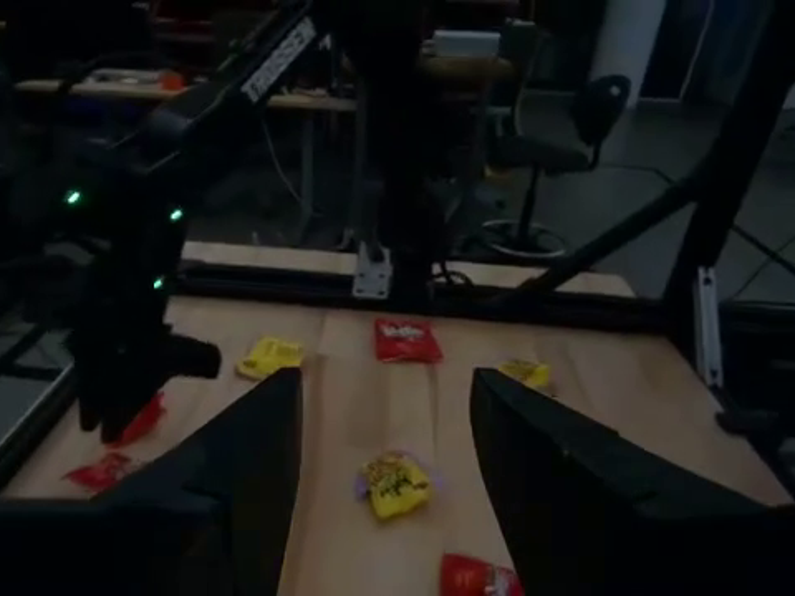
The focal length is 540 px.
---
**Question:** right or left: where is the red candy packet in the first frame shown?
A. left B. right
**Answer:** A.

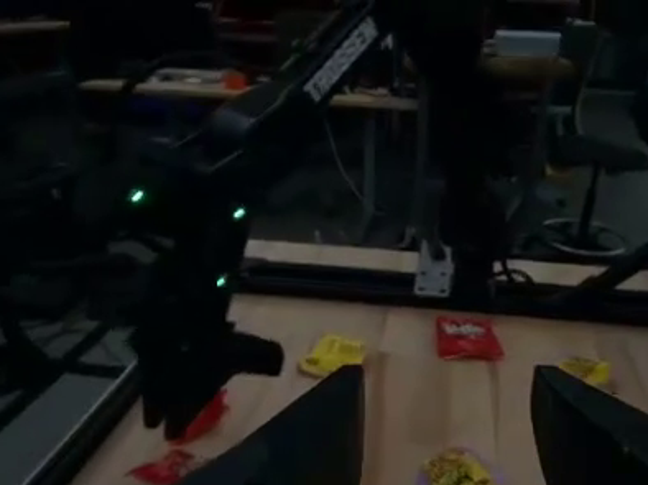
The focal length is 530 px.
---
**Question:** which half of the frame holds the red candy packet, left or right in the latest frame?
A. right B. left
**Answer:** B.

